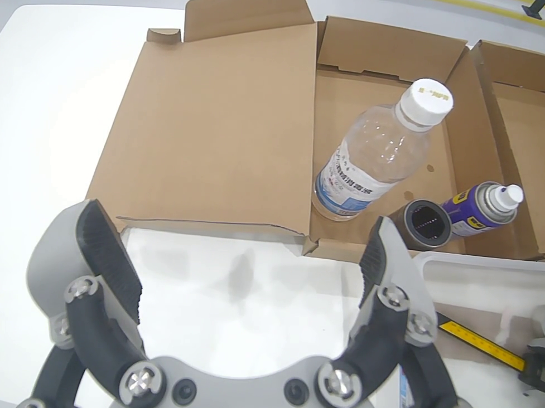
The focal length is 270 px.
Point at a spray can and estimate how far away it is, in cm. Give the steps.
Pixel: (487, 207)
Edges: (477, 185), (493, 228)
Apparent size = sqrt((493 - 477)^2 + (228 - 185)^2) = 46 px
Real size: about 4.2 cm
Distance from the camera = focal length * real size / apparent size = 270 * 4.2 / 46 = 24.7 cm
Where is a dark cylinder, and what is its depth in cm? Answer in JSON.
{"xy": [422, 223], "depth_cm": 27.2}
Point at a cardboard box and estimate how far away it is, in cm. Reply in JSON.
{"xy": [229, 121], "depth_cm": 33.2}
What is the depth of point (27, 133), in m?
0.368
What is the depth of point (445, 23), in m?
1.653
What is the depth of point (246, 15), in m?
0.372
